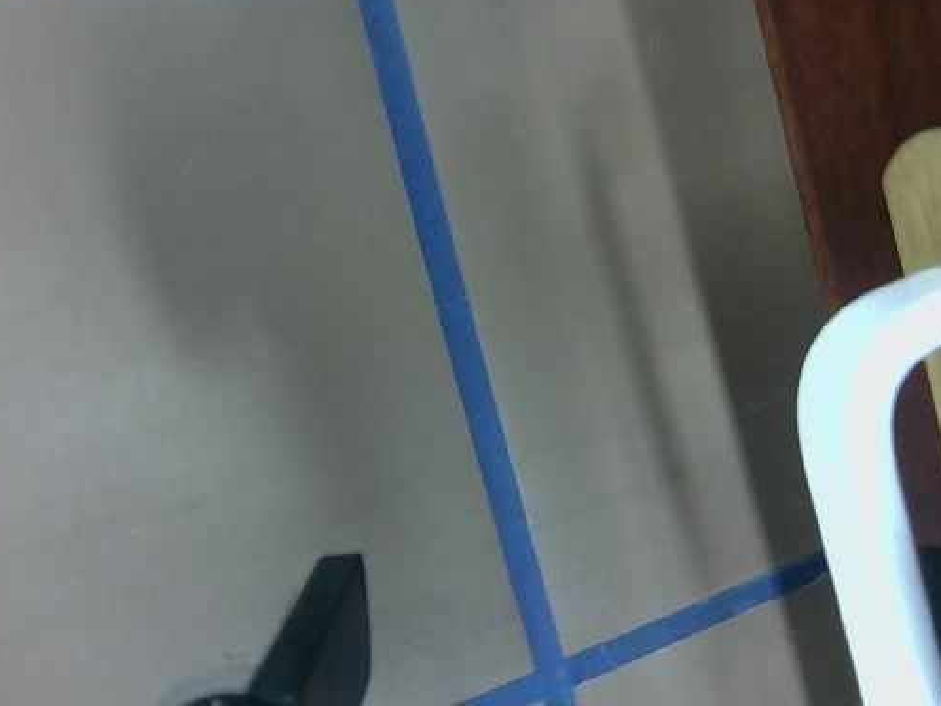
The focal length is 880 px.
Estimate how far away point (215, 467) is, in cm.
24.5
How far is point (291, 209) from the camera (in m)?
0.248
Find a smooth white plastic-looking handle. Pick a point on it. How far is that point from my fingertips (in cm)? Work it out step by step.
Where the fingertips would meet: pixel (629, 569), depth ≈ 16.0 cm
Smooth white plastic-looking handle: pixel (862, 355), depth ≈ 13.7 cm
Forward = object depth - fingertip depth = 13.7 - 16.0 = -2.3 cm
Right of the fingertips ≈ 3.5 cm
Down from the fingertips ≈ -4.2 cm
Straight-line distance = √(forward² + right² + down²) = √((-2.3)² + 3.5² + (-4.2)²) = 5.9 cm
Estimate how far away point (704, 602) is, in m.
0.294
